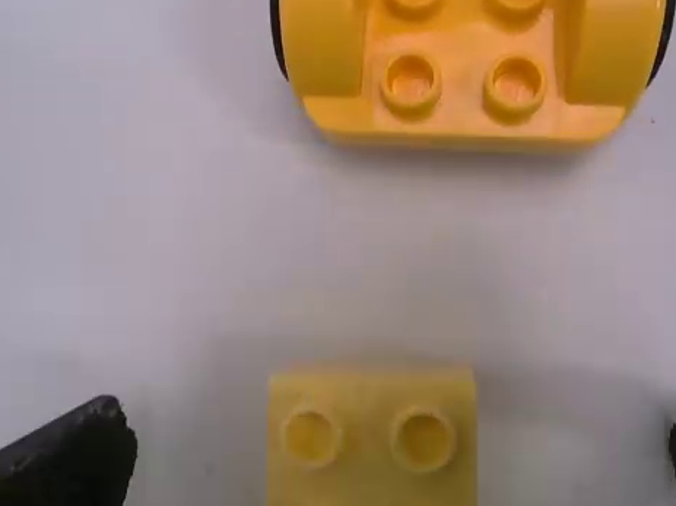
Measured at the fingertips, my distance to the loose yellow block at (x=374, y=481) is 0.013 metres.
